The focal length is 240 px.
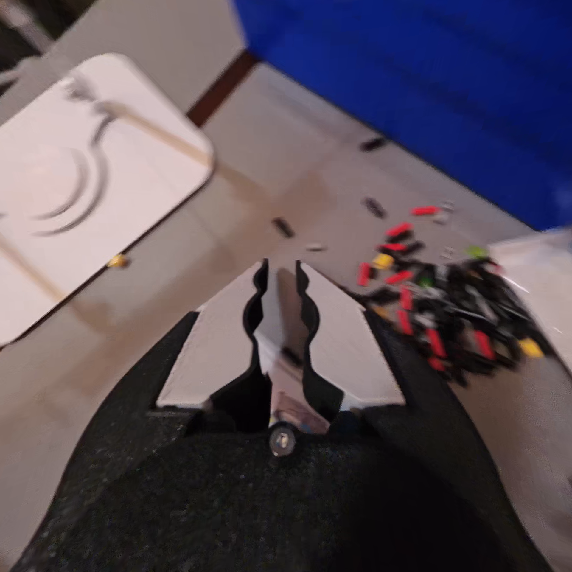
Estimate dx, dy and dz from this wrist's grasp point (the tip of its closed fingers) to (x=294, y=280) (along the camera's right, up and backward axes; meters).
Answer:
(0.006, -0.011, -0.014)

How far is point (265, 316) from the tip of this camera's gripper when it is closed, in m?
0.04

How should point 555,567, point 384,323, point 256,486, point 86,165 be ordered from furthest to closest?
point 86,165 → point 555,567 → point 384,323 → point 256,486

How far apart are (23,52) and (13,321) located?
1605mm

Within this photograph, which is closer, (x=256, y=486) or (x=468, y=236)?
(x=256, y=486)

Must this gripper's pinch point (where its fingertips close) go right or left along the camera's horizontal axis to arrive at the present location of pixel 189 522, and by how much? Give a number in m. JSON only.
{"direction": "left", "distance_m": 0.016}

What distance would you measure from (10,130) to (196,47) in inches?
6.80

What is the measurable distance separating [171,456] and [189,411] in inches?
0.48

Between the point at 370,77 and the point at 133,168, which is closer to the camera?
the point at 370,77

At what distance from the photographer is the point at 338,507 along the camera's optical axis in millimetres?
43

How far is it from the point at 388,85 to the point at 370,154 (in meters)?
0.04

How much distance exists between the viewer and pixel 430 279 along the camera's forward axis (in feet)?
0.50

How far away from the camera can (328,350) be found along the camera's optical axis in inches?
3.06

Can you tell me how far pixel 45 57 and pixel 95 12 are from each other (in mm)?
63

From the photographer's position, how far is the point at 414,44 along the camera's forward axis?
11.7 cm

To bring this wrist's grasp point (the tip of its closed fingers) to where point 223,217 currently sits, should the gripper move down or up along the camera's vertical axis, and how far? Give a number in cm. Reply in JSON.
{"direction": "up", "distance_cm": 3.7}

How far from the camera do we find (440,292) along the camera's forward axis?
0.499 feet

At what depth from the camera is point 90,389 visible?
16.5 centimetres

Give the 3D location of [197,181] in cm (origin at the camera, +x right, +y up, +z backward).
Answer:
(-6.7, 7.9, -18.3)

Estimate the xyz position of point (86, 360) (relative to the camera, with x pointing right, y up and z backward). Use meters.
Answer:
(-0.140, -0.052, -0.169)

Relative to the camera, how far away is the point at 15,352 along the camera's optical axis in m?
0.17

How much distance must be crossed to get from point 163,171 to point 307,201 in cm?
11.5

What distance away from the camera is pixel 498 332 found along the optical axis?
14.7cm

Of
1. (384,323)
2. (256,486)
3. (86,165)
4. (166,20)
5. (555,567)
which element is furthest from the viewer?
(166,20)

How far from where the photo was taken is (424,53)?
118 mm

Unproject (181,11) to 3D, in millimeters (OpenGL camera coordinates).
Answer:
(-95, 248, -217)
